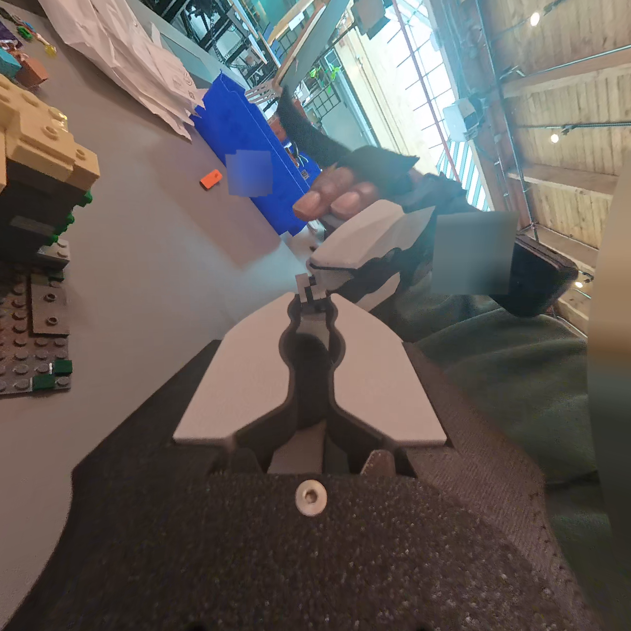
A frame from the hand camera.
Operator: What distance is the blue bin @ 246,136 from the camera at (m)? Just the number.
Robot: 0.493
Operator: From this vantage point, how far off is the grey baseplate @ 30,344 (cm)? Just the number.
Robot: 14.7
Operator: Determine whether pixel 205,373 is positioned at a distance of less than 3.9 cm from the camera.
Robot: No.
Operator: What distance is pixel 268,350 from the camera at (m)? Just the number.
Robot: 0.089
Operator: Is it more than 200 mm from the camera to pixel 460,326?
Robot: Yes.
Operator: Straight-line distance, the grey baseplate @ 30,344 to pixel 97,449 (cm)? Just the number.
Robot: 6.9
